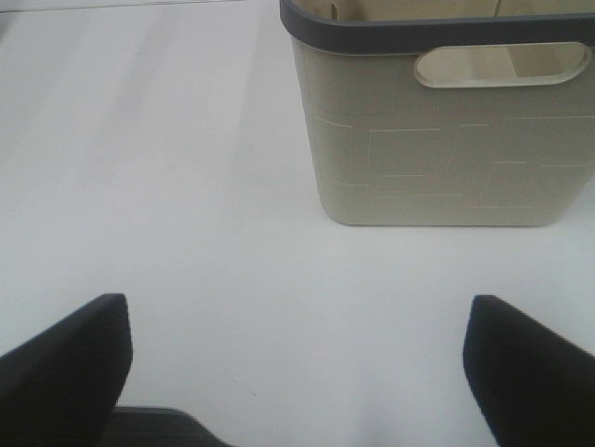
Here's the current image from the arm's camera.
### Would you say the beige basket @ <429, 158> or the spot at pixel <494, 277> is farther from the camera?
spot at pixel <494, 277>

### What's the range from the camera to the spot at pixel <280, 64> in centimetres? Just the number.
48.6

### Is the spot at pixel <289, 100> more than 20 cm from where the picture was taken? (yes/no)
Yes

